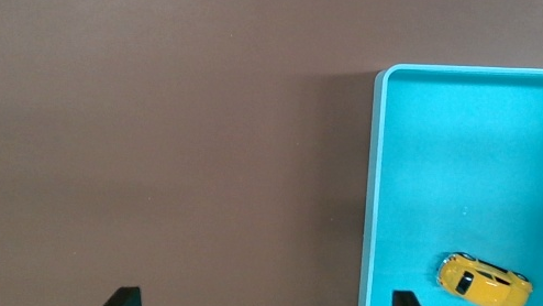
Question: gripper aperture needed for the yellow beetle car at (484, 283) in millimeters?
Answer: 47 millimeters

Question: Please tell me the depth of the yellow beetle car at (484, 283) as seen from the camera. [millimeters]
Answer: 455 millimeters

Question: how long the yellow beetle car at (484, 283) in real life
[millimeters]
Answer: 98 millimeters

